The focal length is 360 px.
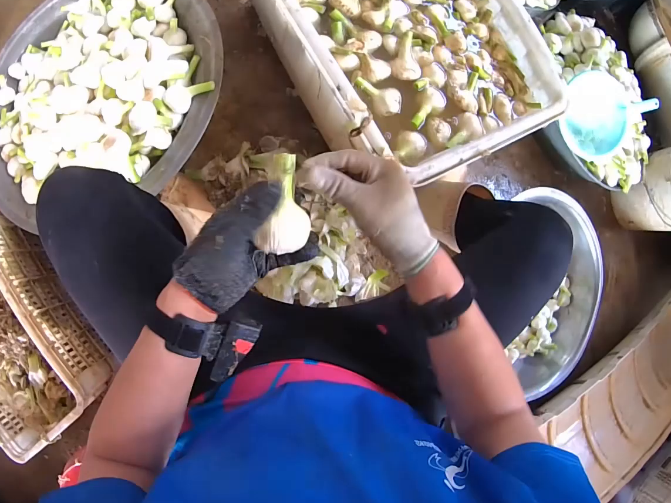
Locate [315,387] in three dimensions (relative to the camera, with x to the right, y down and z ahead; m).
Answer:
(-0.016, 0.131, 0.329)

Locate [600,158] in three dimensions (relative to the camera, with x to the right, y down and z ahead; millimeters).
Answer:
(796, -255, 824)

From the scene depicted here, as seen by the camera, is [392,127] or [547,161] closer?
[392,127]

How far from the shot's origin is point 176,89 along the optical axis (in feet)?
1.992

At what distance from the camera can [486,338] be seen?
32.8 centimetres

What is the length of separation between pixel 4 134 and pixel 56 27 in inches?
12.28

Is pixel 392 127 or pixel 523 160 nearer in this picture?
pixel 392 127

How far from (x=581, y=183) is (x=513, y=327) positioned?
3.036 feet

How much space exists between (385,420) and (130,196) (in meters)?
0.412

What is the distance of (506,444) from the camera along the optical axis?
29.2cm

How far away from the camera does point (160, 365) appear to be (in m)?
0.281

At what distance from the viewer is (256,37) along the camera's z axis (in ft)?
2.741

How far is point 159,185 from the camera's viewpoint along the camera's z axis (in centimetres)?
61.6

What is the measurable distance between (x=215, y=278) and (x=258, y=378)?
0.407 feet

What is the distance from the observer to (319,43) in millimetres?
490

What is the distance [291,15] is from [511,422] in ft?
2.057

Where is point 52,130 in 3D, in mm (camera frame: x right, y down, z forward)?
(-592, -254, 554)

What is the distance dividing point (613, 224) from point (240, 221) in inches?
56.80

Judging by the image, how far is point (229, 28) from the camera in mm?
823

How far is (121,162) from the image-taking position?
0.550 m
